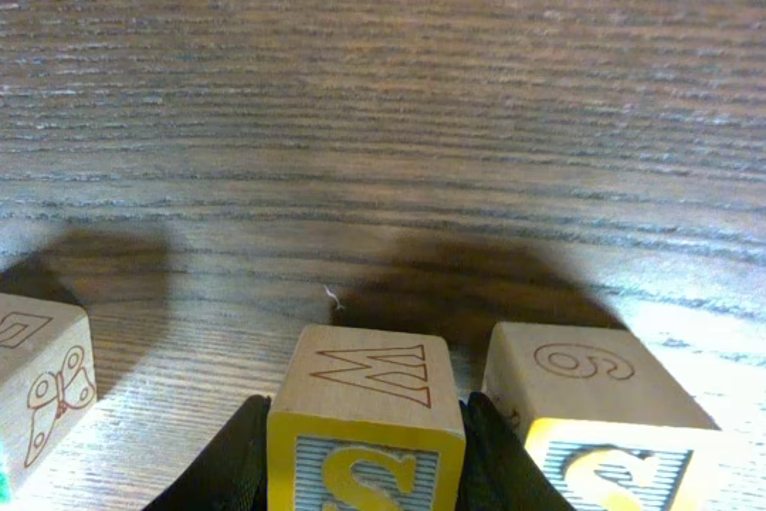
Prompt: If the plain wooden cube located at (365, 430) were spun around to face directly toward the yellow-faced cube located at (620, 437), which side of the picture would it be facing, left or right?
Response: right

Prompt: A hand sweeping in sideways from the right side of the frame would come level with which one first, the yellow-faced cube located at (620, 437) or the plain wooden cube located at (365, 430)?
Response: the yellow-faced cube

